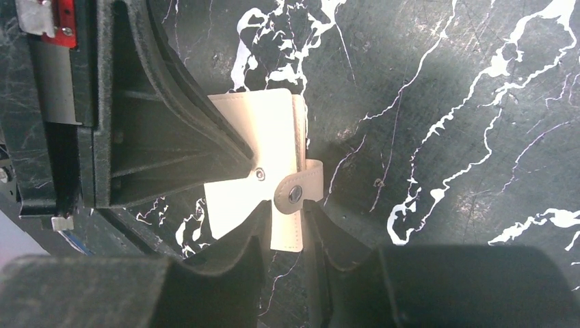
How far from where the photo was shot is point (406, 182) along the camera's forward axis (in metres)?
0.169

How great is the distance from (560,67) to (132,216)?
12.79 inches

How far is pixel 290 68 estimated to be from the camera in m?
0.178

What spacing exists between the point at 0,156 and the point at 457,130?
0.477 m

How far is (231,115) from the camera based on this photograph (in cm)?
18.6

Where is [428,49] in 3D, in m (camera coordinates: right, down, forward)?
(0.069, -0.059, 0.146)

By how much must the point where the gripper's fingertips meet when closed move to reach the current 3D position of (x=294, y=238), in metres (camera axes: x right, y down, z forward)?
(0.010, 0.029, 0.043)

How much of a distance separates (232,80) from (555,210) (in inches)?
7.58

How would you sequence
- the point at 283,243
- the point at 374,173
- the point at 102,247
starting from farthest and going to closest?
the point at 102,247 > the point at 283,243 > the point at 374,173

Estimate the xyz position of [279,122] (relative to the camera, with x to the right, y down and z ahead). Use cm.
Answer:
(-0.7, -2.6, 17.5)

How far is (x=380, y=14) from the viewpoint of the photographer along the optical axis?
0.494 ft

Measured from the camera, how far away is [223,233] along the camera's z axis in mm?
221

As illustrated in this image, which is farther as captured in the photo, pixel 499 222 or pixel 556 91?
pixel 499 222

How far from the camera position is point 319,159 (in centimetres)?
18.7

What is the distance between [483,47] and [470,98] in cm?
2.4

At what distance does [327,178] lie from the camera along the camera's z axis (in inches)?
7.41

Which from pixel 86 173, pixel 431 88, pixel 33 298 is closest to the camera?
pixel 33 298

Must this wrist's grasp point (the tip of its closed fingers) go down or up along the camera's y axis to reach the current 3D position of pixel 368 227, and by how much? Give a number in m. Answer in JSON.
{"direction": "down", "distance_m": 0.021}

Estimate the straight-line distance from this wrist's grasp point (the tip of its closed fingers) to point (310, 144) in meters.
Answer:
0.053

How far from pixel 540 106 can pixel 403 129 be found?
6.0 centimetres

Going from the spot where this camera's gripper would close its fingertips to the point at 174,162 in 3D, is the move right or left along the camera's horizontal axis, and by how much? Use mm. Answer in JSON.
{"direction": "left", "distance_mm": 49}

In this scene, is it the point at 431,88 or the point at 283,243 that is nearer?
the point at 431,88

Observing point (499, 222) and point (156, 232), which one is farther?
point (156, 232)

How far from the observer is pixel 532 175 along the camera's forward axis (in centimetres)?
14.3

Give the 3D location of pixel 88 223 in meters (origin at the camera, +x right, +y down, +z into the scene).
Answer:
(-0.223, 0.063, 0.324)

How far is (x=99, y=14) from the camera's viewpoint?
79 millimetres

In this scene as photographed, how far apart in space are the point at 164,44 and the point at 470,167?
0.518ft
